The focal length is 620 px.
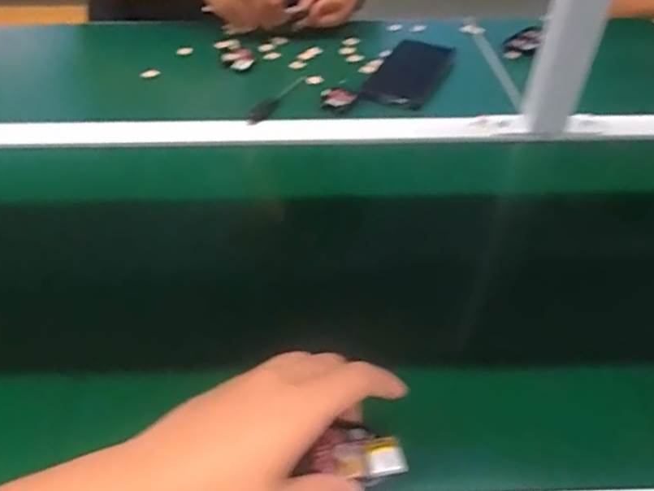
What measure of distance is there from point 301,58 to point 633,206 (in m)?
0.444

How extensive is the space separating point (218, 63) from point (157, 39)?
4.39 inches

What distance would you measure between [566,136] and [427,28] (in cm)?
30.6

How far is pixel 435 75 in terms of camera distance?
0.810 metres

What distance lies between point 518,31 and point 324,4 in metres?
0.288

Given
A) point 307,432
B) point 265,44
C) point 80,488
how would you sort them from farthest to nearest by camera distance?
point 265,44, point 307,432, point 80,488

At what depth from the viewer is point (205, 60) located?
83.1cm

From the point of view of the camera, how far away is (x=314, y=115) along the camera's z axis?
28.57 inches

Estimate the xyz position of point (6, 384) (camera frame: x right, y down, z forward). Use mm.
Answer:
(-237, 102, 443)

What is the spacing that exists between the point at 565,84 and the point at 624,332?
266 mm

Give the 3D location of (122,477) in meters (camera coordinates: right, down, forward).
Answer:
(-0.098, 0.111, 0.290)

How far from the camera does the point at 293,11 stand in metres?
0.864

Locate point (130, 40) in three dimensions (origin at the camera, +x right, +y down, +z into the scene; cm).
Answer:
(-28.5, -29.8, 88.1)

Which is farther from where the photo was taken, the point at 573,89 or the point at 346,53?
the point at 346,53

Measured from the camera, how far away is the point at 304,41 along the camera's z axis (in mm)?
874

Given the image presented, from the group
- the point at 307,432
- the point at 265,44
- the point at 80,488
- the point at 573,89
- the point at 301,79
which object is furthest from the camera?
the point at 265,44

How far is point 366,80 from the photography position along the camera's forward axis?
2.597 feet

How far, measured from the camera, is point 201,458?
11.69 inches

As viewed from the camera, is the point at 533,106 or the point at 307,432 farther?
the point at 533,106

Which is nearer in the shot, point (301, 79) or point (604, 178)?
point (604, 178)

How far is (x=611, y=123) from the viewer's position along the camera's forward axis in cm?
72.3

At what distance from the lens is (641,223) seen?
2.186 ft

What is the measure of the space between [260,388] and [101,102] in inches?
27.55
